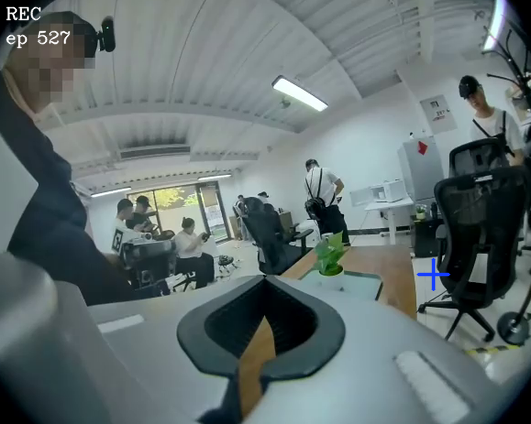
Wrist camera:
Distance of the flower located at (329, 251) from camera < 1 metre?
Yes
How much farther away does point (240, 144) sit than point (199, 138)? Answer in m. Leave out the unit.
0.86
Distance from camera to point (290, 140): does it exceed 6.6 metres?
No
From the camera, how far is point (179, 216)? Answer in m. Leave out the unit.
4.61
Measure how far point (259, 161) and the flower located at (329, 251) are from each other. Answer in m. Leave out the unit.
4.52
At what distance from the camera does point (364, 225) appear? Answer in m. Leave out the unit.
2.51
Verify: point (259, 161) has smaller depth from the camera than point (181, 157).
No
